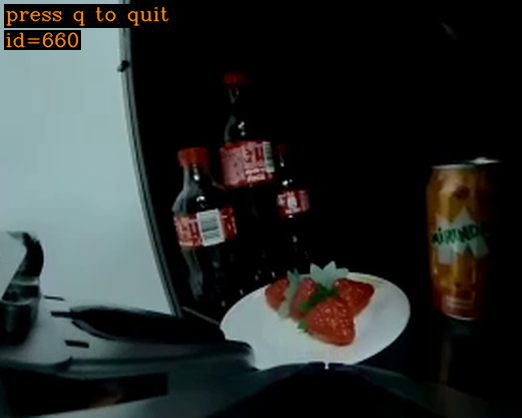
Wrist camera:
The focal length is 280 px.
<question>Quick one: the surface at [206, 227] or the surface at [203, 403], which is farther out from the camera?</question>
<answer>The surface at [206, 227].</answer>
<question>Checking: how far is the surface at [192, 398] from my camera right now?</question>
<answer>7.4cm.</answer>
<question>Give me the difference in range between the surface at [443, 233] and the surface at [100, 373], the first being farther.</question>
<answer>2.8cm.</answer>
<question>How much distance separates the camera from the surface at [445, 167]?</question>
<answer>11.7cm.</answer>
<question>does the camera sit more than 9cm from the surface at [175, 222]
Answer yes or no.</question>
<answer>Yes.</answer>
